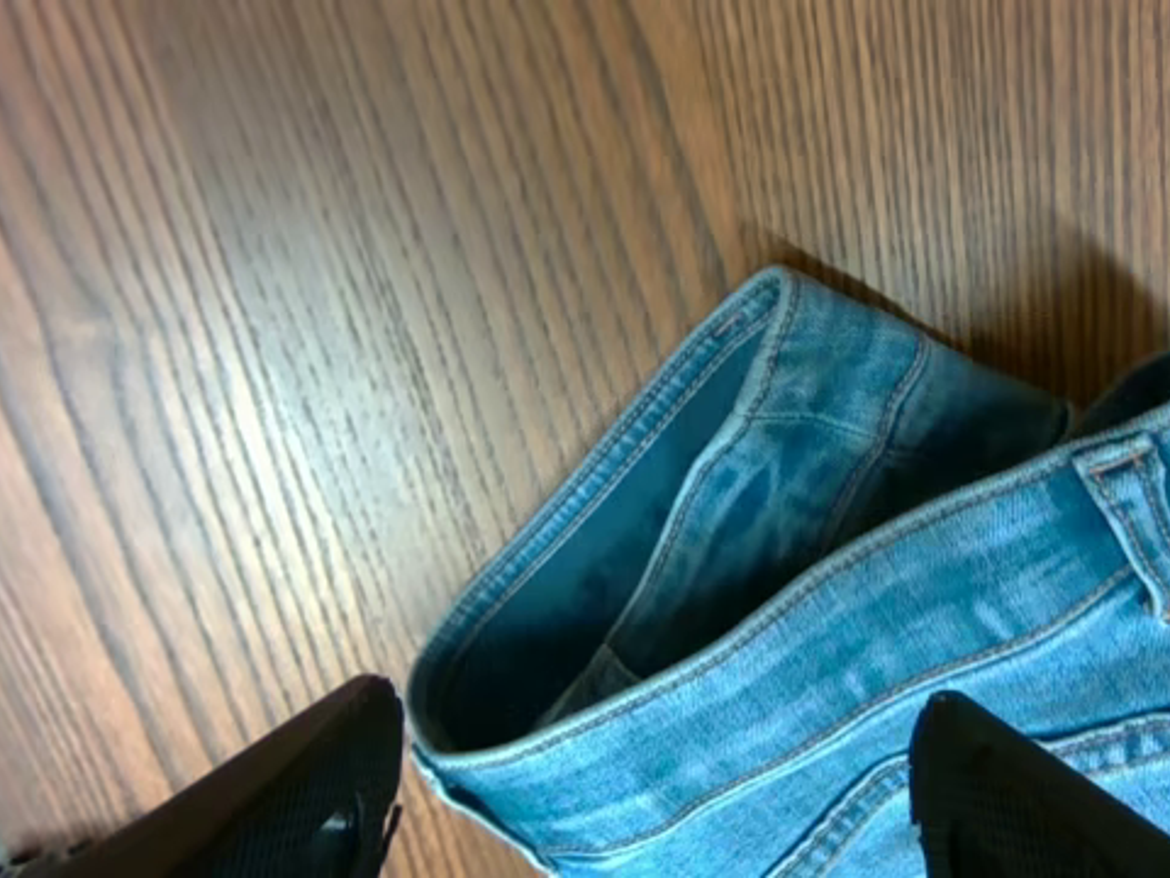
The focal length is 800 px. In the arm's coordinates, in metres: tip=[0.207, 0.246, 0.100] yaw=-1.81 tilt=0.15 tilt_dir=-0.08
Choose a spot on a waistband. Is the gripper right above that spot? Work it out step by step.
Waistband: pixel (588, 784)
Where the gripper would land: (670, 449)
Gap right in the image ~ -0.014 m
Gap up in the image ~ -0.051 m
Image right, in the arm's axes = (cos(yaw), sin(yaw)) = (cos(-1.81), sin(-1.81)) = (-0.237, -0.972)
Image up, in the arm's axes = (-sin(yaw), cos(yaw)) = (0.972, -0.237)
Move = gap right * image right + gap up * image up = -0.014 * (-0.237, -0.972) + (-0.051) * (0.972, -0.237) = (-0.046, 0.026) m
New position = tip + move = (0.207, 0.246) + (-0.046, 0.026) = (0.161, 0.272) m
Length of the move = sqrt((-0.046)**2 + 0.026**2) = 0.053 m
Lined up (within 0.02 m)? 0.053 >= 0.02, so no
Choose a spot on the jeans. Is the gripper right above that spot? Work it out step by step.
Jeans: pixel (1068, 586)
Where the gripper would land: (670, 449)
Gap right in the image ~ 0.076 m
Gap up in the image ~ -0.008 m
Image right, in the arm's axes = (cos(yaw), sin(yaw)) = (cos(-1.81), sin(-1.81)) = (-0.237, -0.972)
Image up, in the arm's axes = (-sin(yaw), cos(yaw)) = (0.972, -0.237)
Move = gap right * image right + gap up * image up = 0.076 * (-0.237, -0.972) + (-0.008) * (0.972, -0.237) = (-0.026, -0.072) m
New position = tip + move = (0.207, 0.246) + (-0.026, -0.072) = (0.181, 0.174) m
Length of the move = sqrt((-0.026)**2 + (-0.072)**2) = 0.077 m
Lined up (within 0.02 m)? 0.077 >= 0.02, so no
